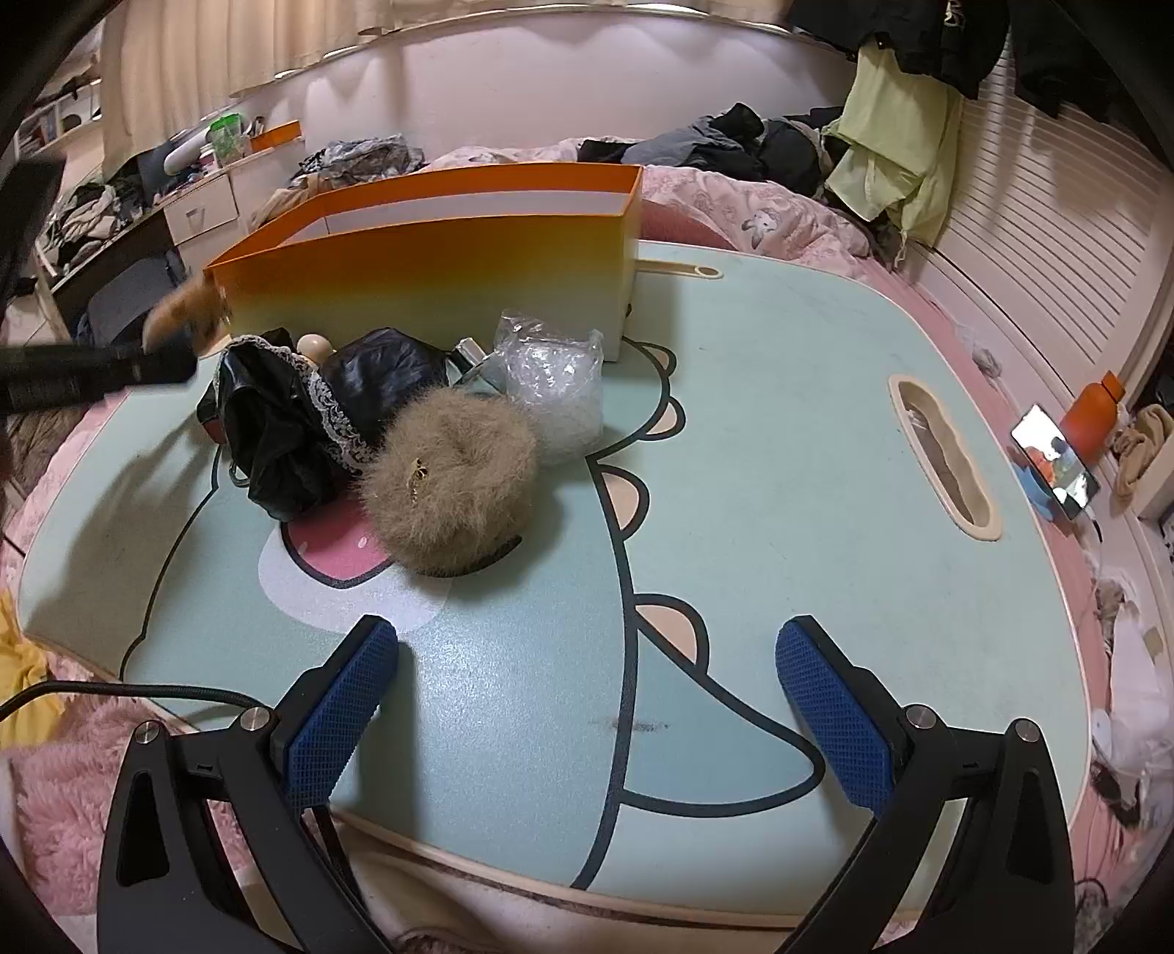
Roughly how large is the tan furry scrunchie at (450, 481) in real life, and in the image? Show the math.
Real span ≈ 5.4 cm
Edge pixels: (434, 575), (461, 390)
Span in the image = √((461 - 434)² + (575 - 390)²) = 187 px
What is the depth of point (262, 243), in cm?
20.0
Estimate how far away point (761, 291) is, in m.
0.243
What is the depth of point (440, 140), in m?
1.026
